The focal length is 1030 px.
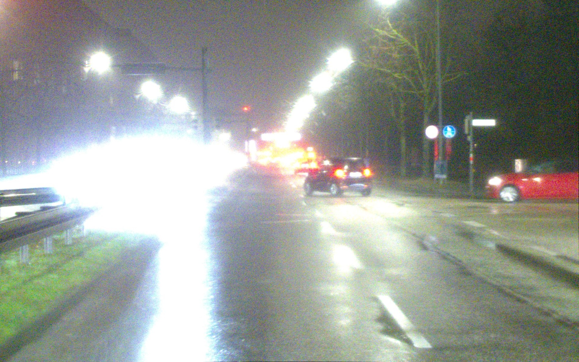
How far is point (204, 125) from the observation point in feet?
138

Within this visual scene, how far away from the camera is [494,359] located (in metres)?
8.01

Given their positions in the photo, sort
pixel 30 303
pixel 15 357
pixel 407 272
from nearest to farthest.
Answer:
pixel 15 357 → pixel 30 303 → pixel 407 272

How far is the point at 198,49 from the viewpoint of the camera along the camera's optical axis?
138ft

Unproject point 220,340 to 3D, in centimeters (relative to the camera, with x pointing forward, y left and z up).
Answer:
(880, 57, -138)

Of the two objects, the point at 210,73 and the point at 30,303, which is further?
the point at 210,73

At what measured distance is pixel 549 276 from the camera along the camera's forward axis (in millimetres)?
13835

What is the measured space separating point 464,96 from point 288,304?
140ft

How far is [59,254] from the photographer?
44.5 feet

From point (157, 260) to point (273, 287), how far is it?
3351mm

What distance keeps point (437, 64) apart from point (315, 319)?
161ft

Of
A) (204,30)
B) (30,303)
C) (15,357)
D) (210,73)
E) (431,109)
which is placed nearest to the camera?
(15,357)

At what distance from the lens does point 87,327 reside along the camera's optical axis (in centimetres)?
942

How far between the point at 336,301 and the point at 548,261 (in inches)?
205

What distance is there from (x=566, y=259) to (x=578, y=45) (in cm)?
5443

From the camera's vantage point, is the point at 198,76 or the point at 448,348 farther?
the point at 198,76

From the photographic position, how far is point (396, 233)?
20605 millimetres

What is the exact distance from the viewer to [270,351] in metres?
8.44

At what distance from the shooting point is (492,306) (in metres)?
10.9

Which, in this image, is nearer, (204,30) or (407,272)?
(407,272)

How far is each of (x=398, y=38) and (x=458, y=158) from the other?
8.92 metres

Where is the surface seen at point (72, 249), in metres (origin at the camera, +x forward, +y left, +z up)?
(14.35, 2.98, -1.00)

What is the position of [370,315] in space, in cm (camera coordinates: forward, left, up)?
(1029, -83, -137)
